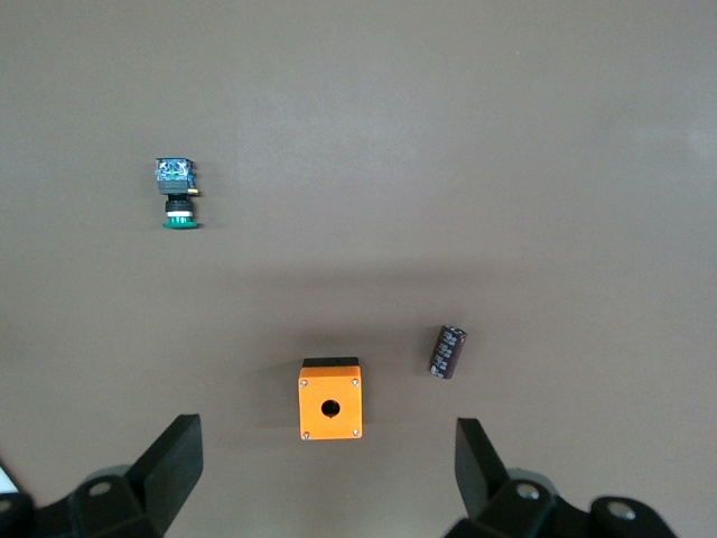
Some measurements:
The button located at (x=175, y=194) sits 19 inches from the camera.
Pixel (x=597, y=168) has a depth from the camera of 21 inches.
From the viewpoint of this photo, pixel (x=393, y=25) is 19 inches away.
